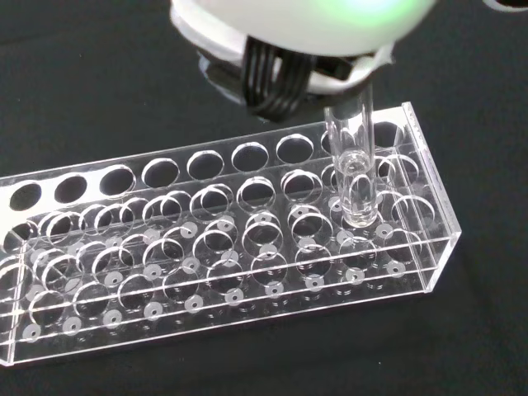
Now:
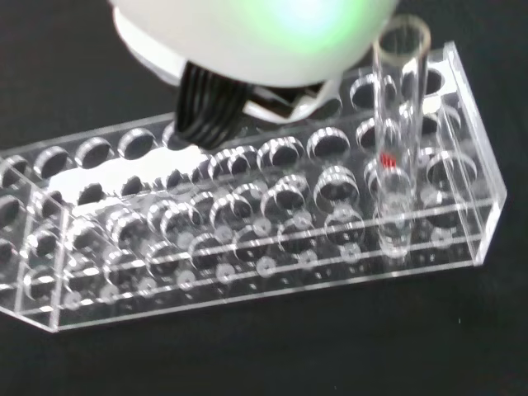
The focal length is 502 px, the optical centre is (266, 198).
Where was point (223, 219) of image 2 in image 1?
[194, 251]
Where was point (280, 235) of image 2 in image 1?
[253, 267]
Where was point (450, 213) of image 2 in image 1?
[405, 247]
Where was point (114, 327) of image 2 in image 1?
[73, 361]
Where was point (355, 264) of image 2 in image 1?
[318, 294]
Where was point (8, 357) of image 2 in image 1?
out of view
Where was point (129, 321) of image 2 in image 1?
[90, 354]
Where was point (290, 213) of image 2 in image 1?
[259, 245]
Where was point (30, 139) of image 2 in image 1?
out of view
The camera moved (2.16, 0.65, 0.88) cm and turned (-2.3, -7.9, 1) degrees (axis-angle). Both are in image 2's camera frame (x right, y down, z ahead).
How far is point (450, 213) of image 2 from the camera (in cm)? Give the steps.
Same point in image 1: (405, 247)
Lens distortion: small
With the camera's turn undone = (405, 247) rotated by (2.3, 7.9, -1) degrees = (483, 225)
Shift in x = 483 - 450 = 33 px
Pixels from centre = 483 - 266 = 217 px
Depth = (focal length · move right - pixels from centre · move ahead) / shift = (502 · 2.16 - 217 · 0.88) / 33 = (1084.32 - 190.96) / 33 = 893.36 / 33 = 27.1 cm
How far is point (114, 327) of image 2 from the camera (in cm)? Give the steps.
Same point in image 1: (73, 361)
Lens distortion: small
With the camera's turn undone = (73, 361) rotated by (2.3, 7.9, -1) degrees = (153, 335)
Shift in x = 153 - 114 = 39 px
Pixels from centre = 153 - 266 = -113 px
Depth = (focal length · move right - pixels from centre · move ahead) / shift = (502 · 2.16 - (-113) · 0.88) / 39 = (1084.32 - (-99.44)) / 39 = 1183.76 / 39 = 30.4 cm
